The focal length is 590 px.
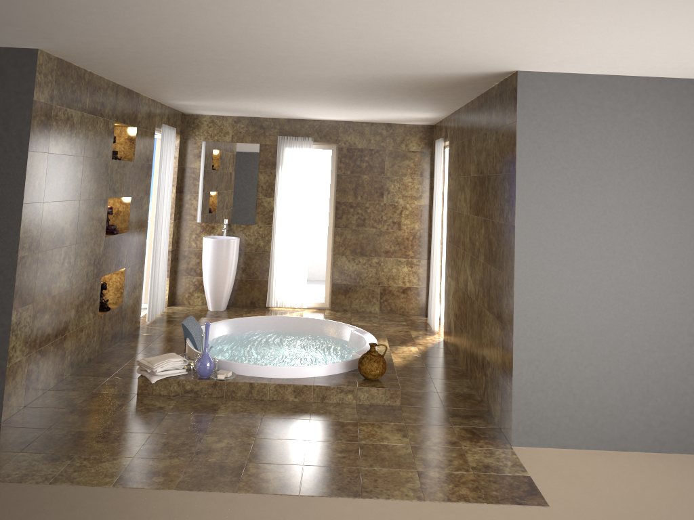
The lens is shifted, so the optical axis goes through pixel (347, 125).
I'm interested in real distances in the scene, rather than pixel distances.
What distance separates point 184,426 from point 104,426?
520 mm

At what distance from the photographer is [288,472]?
3.36 metres

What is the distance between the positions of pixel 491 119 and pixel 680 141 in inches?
53.2

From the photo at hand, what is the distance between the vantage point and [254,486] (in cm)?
318

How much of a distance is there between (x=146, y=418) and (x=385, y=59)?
9.66 ft

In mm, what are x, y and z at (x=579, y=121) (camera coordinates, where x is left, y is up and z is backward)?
(-1604, 27, -4049)

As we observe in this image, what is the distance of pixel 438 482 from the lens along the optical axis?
10.9 ft

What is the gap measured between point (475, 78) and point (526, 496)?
8.85 ft

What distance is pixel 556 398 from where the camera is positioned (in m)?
3.86

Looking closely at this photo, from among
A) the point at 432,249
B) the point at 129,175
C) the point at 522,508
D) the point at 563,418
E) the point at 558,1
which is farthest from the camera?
the point at 432,249

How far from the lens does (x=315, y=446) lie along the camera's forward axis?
3.70 m

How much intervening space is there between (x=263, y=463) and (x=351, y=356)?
2.03 meters

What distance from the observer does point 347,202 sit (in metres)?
7.78

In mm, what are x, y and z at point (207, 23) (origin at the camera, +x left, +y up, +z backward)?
(762, 559, -3206)

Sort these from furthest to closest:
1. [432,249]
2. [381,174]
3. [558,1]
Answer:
[381,174]
[432,249]
[558,1]

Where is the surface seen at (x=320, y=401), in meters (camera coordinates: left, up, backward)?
(0.20, -2.09, -4.44)

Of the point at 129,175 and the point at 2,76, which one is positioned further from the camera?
the point at 129,175

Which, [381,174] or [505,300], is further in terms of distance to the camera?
[381,174]

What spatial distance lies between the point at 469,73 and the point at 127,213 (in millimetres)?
3787

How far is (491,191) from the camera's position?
4644 mm

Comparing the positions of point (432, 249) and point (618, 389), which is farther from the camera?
point (432, 249)

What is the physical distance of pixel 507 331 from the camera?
159 inches

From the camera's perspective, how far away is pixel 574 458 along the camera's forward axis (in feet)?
12.2
